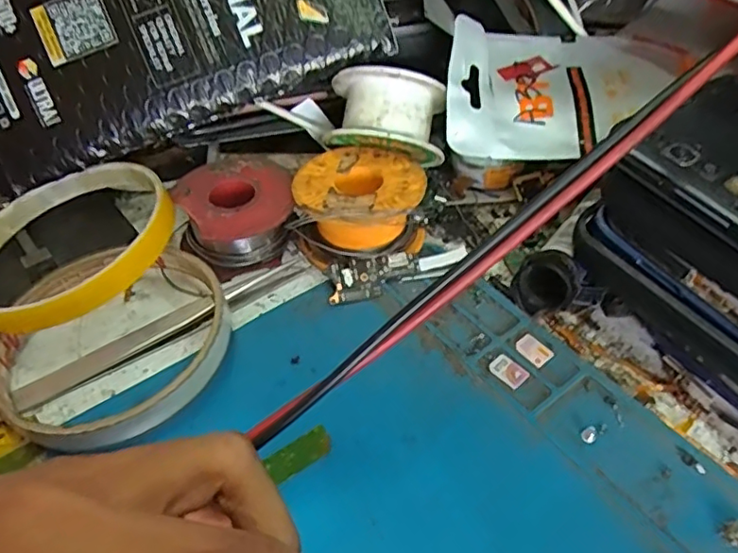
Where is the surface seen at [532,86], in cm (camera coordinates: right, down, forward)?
(6.9, -8.1, 25.0)

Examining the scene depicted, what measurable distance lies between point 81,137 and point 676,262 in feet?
0.748

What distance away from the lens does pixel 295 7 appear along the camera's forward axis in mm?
238

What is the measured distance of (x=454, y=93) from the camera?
9.60 inches

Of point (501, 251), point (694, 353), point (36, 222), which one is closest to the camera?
point (501, 251)

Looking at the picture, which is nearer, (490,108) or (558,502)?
(558,502)

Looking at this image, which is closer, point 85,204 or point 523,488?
point 523,488

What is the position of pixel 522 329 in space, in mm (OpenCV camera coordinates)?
(57, 20, 220)

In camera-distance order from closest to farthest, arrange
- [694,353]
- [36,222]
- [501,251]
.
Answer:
[501,251] → [694,353] → [36,222]

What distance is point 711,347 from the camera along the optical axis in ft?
0.644

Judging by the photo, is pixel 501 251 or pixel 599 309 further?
pixel 599 309

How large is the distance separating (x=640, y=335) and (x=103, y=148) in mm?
227

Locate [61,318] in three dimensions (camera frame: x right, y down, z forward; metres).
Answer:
(-0.104, 0.014, 0.199)

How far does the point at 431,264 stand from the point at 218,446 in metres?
0.127

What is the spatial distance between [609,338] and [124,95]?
8.32 inches

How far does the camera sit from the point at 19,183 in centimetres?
24.7

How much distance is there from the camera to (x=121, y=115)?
24.2cm

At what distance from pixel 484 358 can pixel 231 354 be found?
0.092m

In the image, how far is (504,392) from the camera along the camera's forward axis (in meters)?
0.202

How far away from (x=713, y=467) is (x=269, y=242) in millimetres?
174

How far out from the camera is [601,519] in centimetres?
17.2

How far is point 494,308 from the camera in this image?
228mm

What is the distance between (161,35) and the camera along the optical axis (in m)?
0.236
